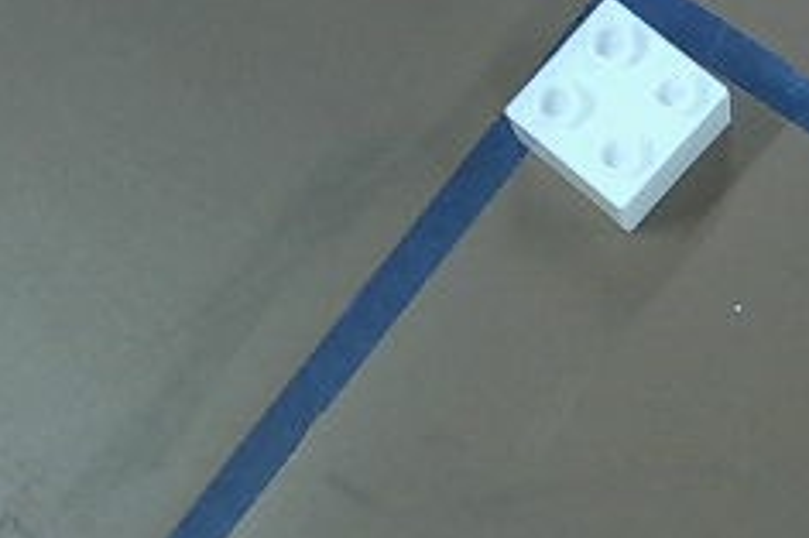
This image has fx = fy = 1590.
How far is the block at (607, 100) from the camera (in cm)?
31.6
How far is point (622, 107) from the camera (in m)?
0.312
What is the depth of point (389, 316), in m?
0.334
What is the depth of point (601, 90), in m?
0.313
